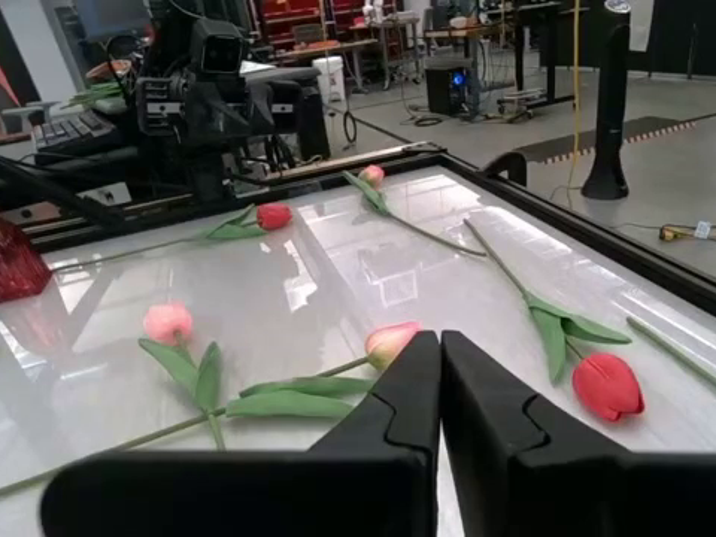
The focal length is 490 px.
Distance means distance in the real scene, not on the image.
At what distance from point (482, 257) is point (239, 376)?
0.262 m

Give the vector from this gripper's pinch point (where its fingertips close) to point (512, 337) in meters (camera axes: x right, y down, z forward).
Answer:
(0.100, 0.034, 0.253)

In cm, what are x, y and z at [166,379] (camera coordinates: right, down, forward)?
(-14.8, 8.7, 38.5)

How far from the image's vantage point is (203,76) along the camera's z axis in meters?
0.554

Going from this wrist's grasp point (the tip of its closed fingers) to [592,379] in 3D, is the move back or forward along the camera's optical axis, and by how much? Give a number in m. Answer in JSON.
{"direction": "forward", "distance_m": 0.178}

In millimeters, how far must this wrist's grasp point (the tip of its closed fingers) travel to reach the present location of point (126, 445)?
293

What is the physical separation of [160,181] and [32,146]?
0.952 feet

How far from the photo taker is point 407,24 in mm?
5290

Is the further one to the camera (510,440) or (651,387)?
(651,387)

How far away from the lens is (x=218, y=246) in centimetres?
61.7

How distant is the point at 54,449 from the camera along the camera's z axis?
1.103ft

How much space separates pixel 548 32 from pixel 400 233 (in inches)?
199.72

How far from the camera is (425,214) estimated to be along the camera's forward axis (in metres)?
0.612

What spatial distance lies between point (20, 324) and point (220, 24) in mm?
381

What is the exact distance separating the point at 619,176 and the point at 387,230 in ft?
8.965

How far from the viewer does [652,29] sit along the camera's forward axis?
5.377 meters

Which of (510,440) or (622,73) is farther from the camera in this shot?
(622,73)

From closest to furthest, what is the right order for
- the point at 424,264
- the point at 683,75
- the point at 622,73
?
1. the point at 424,264
2. the point at 622,73
3. the point at 683,75

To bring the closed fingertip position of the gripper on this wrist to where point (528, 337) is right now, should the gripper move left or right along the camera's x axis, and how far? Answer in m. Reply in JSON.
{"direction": "right", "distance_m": 0.112}

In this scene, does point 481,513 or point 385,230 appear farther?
point 385,230

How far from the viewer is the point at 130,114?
3.166ft

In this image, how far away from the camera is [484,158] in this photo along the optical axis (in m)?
3.832

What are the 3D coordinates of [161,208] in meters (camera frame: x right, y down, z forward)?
(-0.292, -0.090, 0.743)

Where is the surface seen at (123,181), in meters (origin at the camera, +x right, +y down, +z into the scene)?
(-0.459, -0.172, 0.979)

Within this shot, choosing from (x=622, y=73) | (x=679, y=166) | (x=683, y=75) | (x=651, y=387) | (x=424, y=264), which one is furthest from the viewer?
(x=683, y=75)

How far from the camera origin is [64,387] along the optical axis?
400mm

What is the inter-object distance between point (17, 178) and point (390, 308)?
539mm
